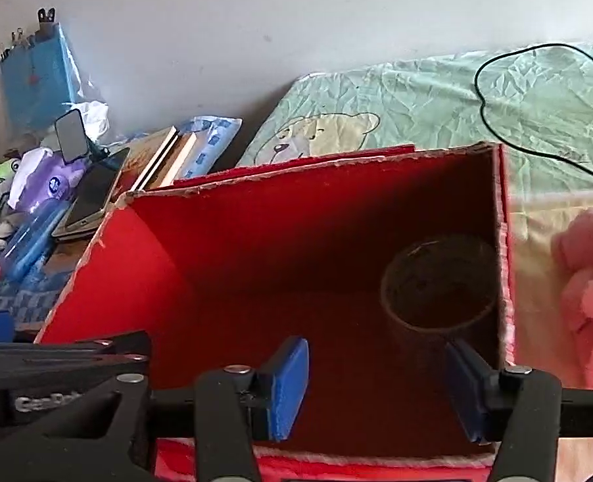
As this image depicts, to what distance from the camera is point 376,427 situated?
301 mm

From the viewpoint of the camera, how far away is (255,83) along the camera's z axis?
0.789m

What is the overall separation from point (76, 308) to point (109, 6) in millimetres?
647

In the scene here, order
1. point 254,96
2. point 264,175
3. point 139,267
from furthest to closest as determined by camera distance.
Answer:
point 254,96 > point 139,267 > point 264,175

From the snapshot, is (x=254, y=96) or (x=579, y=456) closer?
(x=579, y=456)

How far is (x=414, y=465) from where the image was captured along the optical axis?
159 millimetres

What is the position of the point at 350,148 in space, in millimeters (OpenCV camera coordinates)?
(60, -106, 553)

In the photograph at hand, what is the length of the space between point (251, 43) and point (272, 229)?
18.95 inches

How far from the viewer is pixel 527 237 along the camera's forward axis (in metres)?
0.363

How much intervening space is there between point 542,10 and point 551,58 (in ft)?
0.237

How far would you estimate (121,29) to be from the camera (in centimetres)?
78.2

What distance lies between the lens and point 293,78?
2.487 feet

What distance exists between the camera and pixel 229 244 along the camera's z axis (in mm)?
393

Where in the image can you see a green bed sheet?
(574,110)

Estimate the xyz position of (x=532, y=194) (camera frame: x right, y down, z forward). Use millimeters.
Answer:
(207, -41, 396)

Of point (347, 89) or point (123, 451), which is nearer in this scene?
point (123, 451)

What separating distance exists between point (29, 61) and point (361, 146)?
0.736 meters

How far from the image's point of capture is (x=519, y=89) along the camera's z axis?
51.7 cm
